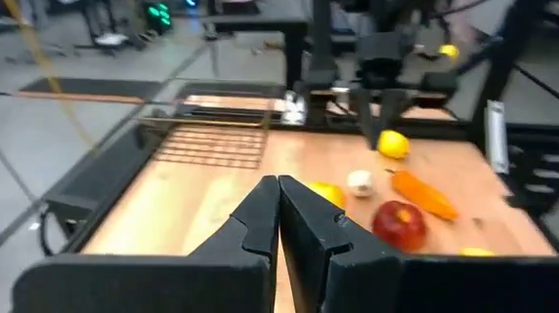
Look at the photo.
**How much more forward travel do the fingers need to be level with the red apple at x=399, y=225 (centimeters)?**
26.5 cm

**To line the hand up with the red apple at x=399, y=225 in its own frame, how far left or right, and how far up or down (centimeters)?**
right by 19.2 cm, then down by 19.8 cm

